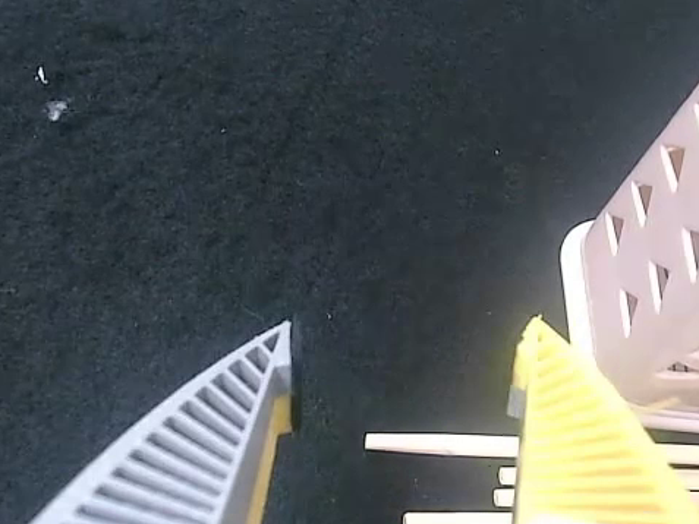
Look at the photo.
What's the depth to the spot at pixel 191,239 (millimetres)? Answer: Approximately 214 mm.
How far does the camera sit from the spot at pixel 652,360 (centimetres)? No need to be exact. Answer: Approximately 17 cm.
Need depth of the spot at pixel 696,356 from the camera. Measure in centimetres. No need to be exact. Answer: Approximately 16 cm.
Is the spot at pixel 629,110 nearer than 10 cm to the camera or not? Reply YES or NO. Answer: NO.
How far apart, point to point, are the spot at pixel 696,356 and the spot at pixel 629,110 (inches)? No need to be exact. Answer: Approximately 6 in.
